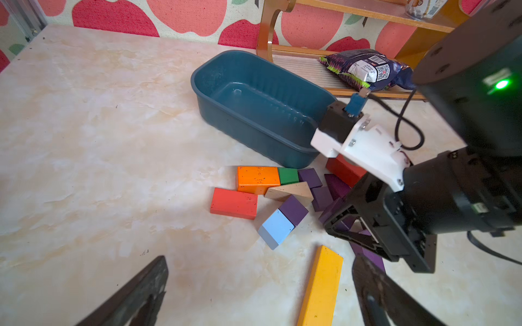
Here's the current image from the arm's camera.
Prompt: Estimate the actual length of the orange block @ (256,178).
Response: approx. 59 millimeters

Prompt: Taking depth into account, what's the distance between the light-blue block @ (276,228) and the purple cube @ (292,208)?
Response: approx. 34 millimeters

